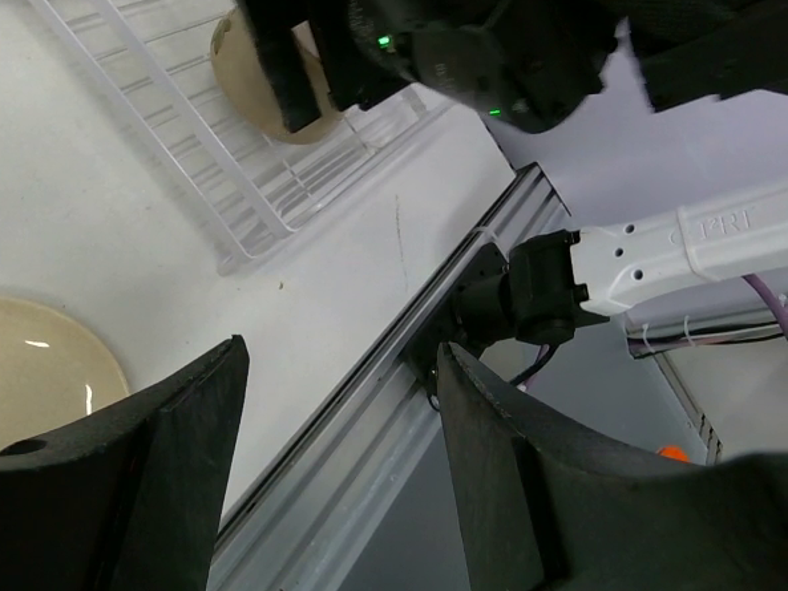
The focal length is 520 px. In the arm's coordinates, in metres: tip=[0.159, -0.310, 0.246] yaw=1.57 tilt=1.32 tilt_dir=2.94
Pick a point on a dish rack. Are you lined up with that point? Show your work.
Dish rack: at (133, 3)
Spot straight below the gripper: (120, 422)
Gap right in the picture ≈ -0.049 m, after correcting for the viewing angle (in raw pixels, the point is right of the landing spot)
Gap up in the picture ≈ 0.311 m
Picture right, in the arm's axes = (cos(yaw), sin(yaw)) = (cos(1.57), sin(1.57)) = (0.001, 1.000)
Picture up, in the arm's axes = (-sin(yaw), cos(yaw)) = (-1.000, 0.001)
Move = gap right * picture right + gap up * picture up = -0.049 * (0.001, 1.000) + 0.311 * (-1.000, 0.001) = (-0.311, -0.049) m
New position = tip + move = (0.159, -0.310) + (-0.311, -0.049) = (-0.152, -0.359) m
Length of the move = sqrt((-0.311)^2 + (-0.049)^2) = 0.315 m
Lined up (within 0.02 m)? 0.315 >= 0.02, so no
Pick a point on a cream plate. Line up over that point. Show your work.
Cream plate: at (21, 371)
Spot straight below the gripper: (120, 422)
Gap right in the picture ≈ -0.059 m
Gap up in the picture ≈ 0.023 m
Picture right, in the arm's axes = (cos(yaw), sin(yaw)) = (cos(1.57), sin(1.57)) = (0.001, 1.000)
Picture up, in the arm's axes = (-sin(yaw), cos(yaw)) = (-1.000, 0.001)
Move = gap right * picture right + gap up * picture up = -0.059 * (0.001, 1.000) + 0.023 * (-1.000, 0.001) = (-0.023, -0.059) m
New position = tip + move = (0.159, -0.310) + (-0.023, -0.059) = (0.136, -0.369) m
Length of the move = sqrt((-0.023)^2 + (-0.059)^2) = 0.063 m
Already lined up (within 0.02 m)? 0.063 >= 0.02, so no
